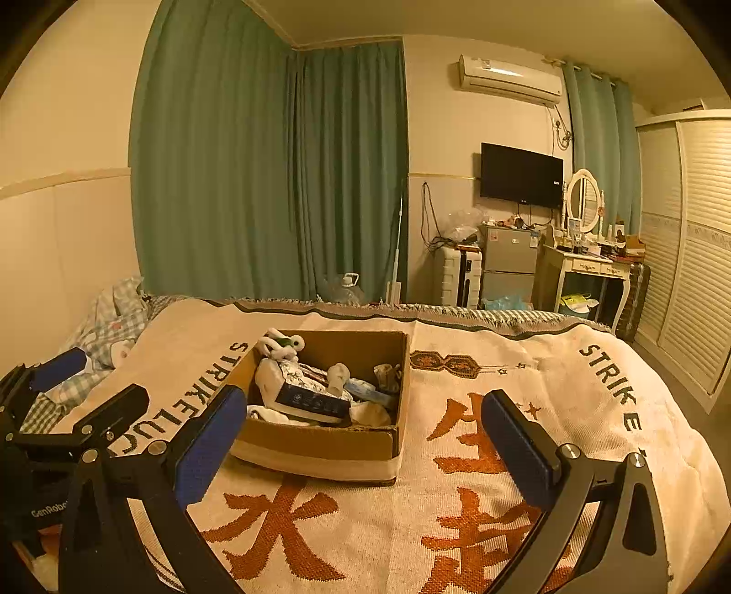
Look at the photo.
distance the cardboard box seen at <320, 450> to the small fridge seen at <507, 266> - 5.9ft
farther from lens, the cardboard box seen at <320, 450> or the bed stand green curtains seen at <274, 182> - the bed stand green curtains
the small fridge seen at <507, 266> depth value - 5.6ft
